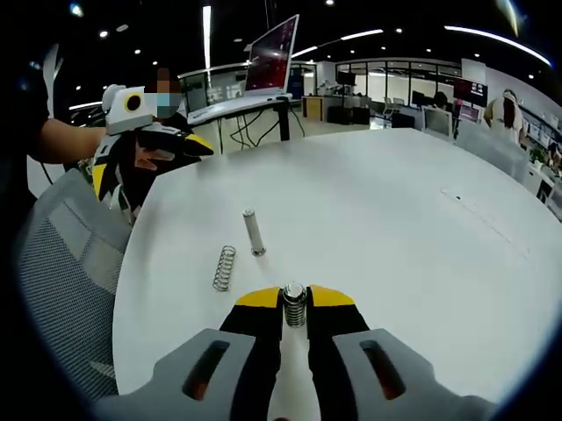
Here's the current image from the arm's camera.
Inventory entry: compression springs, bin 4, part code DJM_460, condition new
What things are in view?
White table, springs, metal pin, gripper, laptop, mesh chair
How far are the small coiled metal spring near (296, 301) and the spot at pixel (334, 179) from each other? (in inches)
10.5 inches
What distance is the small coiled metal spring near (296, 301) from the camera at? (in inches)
4.3 inches
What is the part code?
DJM_460
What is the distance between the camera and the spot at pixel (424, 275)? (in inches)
5.9 inches
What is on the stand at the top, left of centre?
It is an open laptop.
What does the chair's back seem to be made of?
Grey mesh fabric
